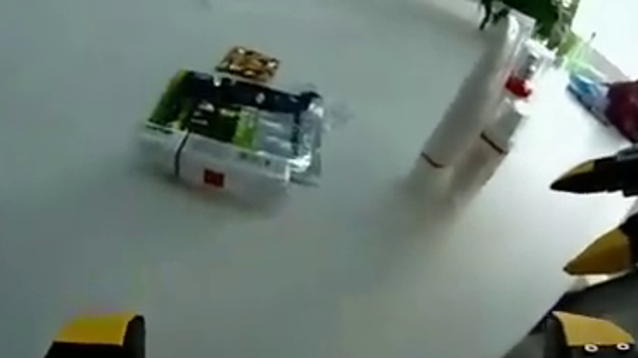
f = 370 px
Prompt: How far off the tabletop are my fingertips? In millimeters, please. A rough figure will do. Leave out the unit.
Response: 99

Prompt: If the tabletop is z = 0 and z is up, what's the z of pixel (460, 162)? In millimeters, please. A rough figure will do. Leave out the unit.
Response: 48

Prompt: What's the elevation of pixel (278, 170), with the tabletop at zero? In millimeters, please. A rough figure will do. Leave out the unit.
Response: 28

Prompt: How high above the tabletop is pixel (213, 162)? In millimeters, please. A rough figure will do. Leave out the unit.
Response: 27

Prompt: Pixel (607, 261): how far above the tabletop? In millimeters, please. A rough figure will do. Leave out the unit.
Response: 105

